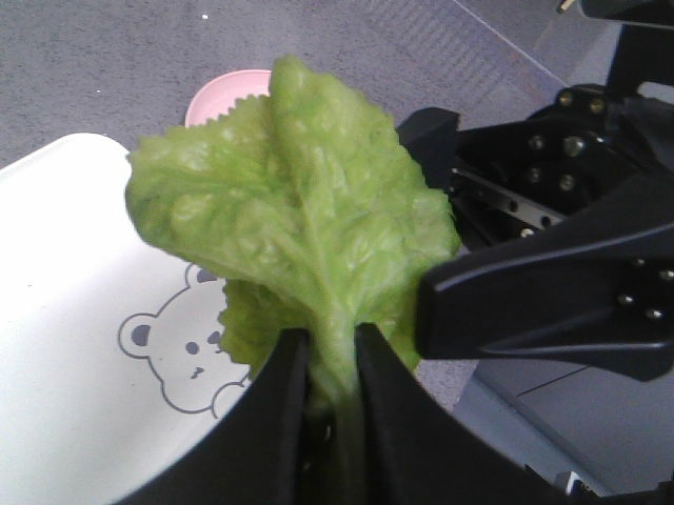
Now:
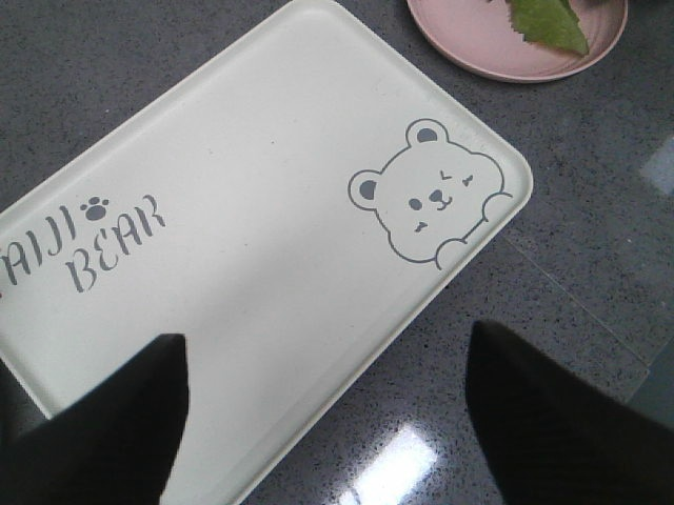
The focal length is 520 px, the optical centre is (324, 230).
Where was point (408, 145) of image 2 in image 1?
[185, 286]
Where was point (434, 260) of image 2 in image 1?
[210, 408]
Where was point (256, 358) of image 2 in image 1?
out of view
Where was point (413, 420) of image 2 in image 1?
out of view
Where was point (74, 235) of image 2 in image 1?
out of view
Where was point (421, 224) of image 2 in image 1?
[198, 370]
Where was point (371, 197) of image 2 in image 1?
[143, 343]
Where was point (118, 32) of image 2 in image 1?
out of view
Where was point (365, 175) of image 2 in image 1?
[138, 319]
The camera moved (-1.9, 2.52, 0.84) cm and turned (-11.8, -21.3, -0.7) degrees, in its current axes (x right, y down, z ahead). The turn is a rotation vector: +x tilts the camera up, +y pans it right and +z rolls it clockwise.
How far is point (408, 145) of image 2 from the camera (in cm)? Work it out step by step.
In image 1: (185, 286)
Lens distortion: small
Corrected for the turn = (185, 286) rotated by (11.8, 21.3, 0.7) degrees = (382, 177)
Disparity in y = 177 - 145 = 32 px
Pixels from centre = 177 - 230 = -53 px
Depth = (focal length * move down - pixels from centre * move ahead) / disparity = (520 * 2.52 - (-53) * 0.84) / 32 = (1310.4 - (-44.52)) / 32 = 1354.92 / 32 = 42.3 cm
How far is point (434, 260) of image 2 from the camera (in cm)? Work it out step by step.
In image 1: (210, 408)
Lens distortion: small
Corrected for the turn = (210, 408) rotated by (11.8, 21.3, 0.7) degrees = (406, 292)
Disparity in y = 292 - 260 = 32 px
Pixels from centre = 292 - 230 = 62 px
Depth = (focal length * move down - pixels from centre * move ahead) / disparity = (520 * 2.52 - 62 * 0.84) / 32 = (1310.4 - 52.08) / 32 = 1258.32 / 32 = 39.3 cm
